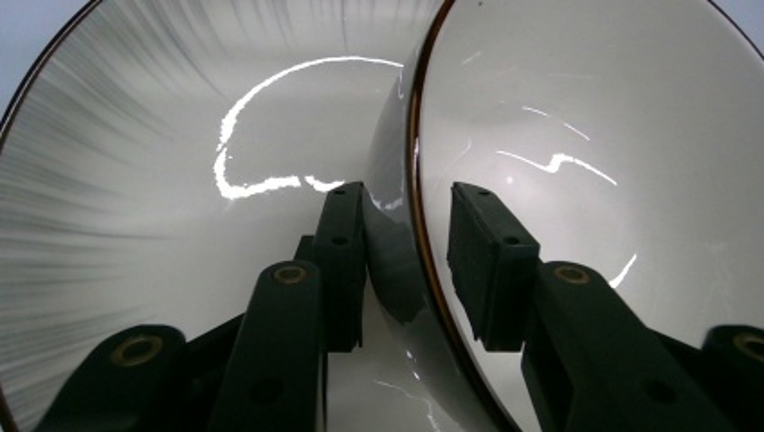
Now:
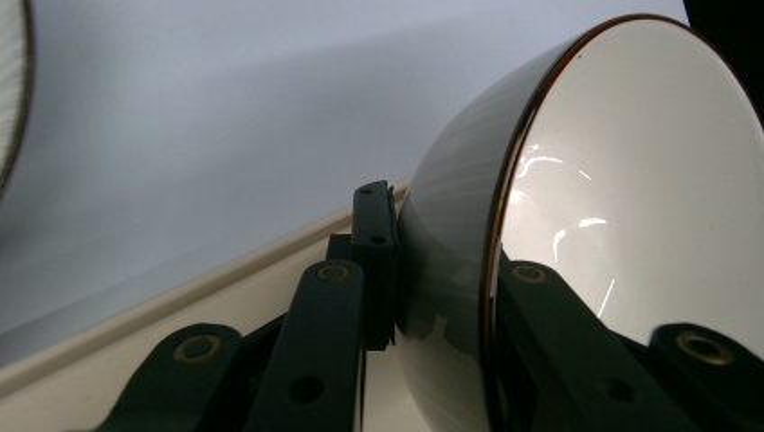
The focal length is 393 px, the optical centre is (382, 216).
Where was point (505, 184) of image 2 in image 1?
moved
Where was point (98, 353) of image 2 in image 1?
out of view
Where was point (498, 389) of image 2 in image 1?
on the gripper
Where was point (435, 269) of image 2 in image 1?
on the gripper
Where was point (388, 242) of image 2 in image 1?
on the gripper
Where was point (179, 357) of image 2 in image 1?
on the gripper
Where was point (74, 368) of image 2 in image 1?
out of view
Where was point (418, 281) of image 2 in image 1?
on the gripper
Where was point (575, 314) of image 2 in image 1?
on the gripper
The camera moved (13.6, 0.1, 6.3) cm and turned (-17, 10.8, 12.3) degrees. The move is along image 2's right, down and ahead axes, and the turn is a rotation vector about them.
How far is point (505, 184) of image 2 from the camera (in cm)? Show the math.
Match in image 1: it moved, so can't triangulate
Estimated depth ≈ 6.5 cm
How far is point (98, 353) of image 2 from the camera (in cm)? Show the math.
Match in image 1: out of view, so can't triangulate
Estimated depth ≈ 9.8 cm
